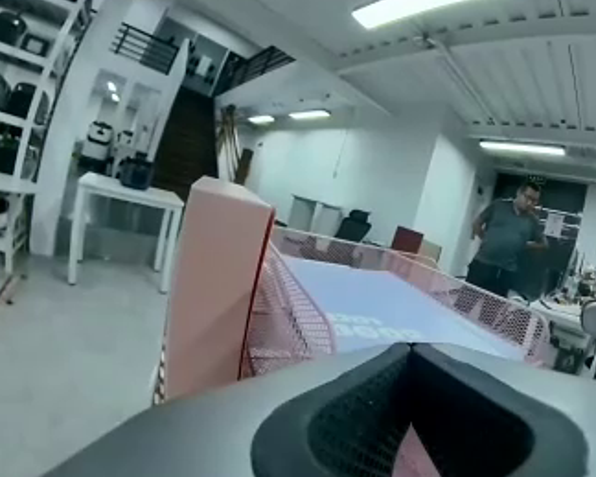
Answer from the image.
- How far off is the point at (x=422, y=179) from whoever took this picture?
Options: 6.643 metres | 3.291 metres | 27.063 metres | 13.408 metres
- 3.291 metres
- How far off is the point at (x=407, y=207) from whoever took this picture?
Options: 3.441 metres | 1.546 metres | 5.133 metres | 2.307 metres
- 3.441 metres
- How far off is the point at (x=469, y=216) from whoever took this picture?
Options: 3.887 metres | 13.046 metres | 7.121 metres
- 3.887 metres
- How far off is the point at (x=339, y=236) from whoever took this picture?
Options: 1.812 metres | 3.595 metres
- 3.595 metres
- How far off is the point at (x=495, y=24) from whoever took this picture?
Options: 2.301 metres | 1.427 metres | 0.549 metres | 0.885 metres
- 1.427 metres
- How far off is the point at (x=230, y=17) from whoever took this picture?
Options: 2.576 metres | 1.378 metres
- 2.576 metres
